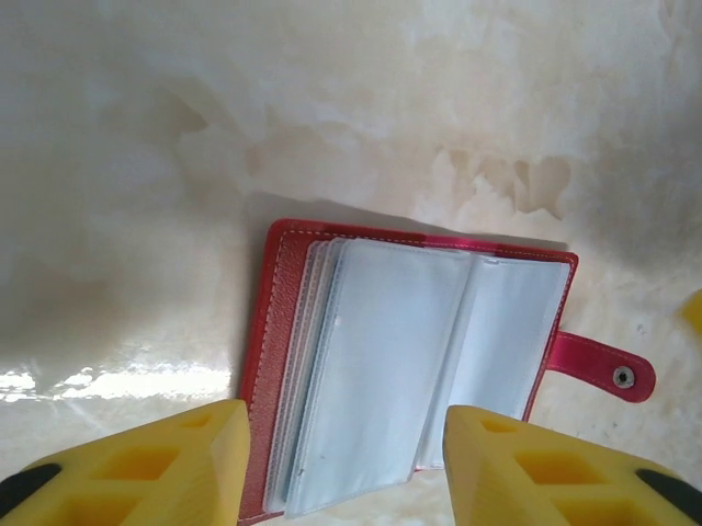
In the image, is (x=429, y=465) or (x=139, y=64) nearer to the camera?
(x=139, y=64)

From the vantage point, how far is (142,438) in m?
0.07

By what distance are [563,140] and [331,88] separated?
11.5 centimetres

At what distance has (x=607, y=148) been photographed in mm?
203

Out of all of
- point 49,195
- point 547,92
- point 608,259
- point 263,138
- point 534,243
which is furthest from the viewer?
point 608,259

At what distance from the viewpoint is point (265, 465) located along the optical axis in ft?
0.46

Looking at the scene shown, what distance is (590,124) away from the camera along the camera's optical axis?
0.19 meters

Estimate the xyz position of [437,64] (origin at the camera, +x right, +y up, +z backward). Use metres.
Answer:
(0.031, 0.066, -0.140)

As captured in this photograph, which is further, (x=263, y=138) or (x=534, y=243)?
(x=534, y=243)

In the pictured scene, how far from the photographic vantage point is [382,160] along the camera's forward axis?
0.456ft

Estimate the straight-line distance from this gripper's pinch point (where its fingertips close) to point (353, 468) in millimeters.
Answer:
72

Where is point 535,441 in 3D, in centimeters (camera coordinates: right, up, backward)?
(3.3, -3.0, -7.3)

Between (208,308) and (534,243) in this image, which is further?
(534,243)

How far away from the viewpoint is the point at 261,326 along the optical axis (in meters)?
0.12

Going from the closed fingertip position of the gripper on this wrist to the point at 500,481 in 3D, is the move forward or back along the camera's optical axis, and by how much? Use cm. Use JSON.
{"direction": "back", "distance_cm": 3.1}

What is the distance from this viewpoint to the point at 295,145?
123 millimetres

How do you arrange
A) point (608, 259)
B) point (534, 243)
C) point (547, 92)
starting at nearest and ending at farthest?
point (547, 92) → point (534, 243) → point (608, 259)

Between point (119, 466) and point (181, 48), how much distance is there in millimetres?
90

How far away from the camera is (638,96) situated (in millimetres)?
206

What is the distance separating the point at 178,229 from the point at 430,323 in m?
0.09

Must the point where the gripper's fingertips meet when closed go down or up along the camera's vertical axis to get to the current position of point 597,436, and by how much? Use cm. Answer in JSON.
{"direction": "down", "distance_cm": 8.0}

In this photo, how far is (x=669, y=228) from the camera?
10.25 inches

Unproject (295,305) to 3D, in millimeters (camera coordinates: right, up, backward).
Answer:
(-14, -11, -127)

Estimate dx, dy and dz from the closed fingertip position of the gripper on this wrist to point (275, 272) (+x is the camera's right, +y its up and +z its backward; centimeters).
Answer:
(-2.0, 3.3, -2.8)

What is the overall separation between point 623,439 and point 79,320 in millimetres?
358

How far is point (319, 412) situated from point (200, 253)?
0.209 feet

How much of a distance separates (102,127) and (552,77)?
0.16 metres
